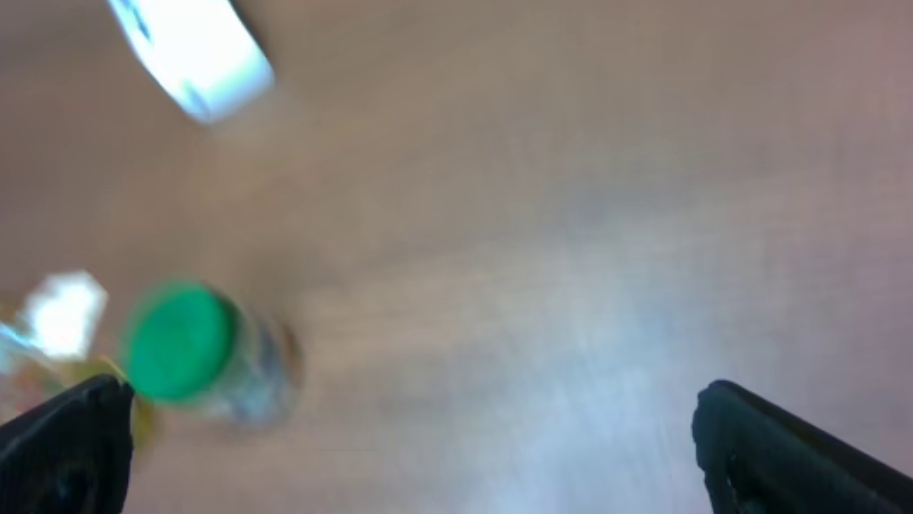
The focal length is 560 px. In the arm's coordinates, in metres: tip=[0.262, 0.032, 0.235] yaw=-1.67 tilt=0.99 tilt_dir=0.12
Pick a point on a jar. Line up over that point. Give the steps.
Jar: pixel (207, 351)
Where the gripper would land: (575, 486)
Offset right in the picture ≈ -0.182 m
Offset up in the picture ≈ 0.064 m
Picture right, in the arm's axes = (cos(yaw), sin(yaw)) = (cos(-1.67), sin(-1.67)) = (-0.099, -0.995)
Picture up, in the arm's axes = (-sin(yaw), cos(yaw)) = (0.995, -0.099)
Move = offset right × picture right + offset up × picture up = -0.182 × (-0.099, -0.995) + 0.064 × (0.995, -0.099) = (0.082, 0.175) m
Target = tip + move = (0.262, 0.032) + (0.082, 0.175) = (0.344, 0.207) m
Distance to move = √(0.082² + 0.175²) = 0.193 m
Lined up already (within 0.02 m)? 0.193 ≥ 0.02, so no
